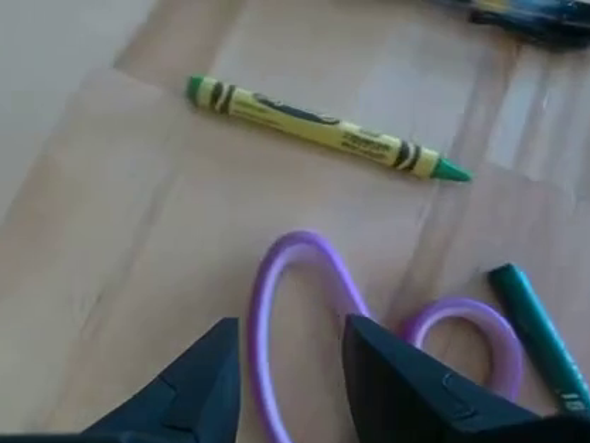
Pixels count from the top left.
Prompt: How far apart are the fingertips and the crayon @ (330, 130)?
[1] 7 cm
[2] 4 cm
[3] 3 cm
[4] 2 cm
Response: 1

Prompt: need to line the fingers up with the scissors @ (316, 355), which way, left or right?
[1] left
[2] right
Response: 2

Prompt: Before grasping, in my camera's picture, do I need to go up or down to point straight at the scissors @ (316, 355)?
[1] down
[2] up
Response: 1

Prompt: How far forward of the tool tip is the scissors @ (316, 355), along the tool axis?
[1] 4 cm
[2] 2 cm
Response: 2

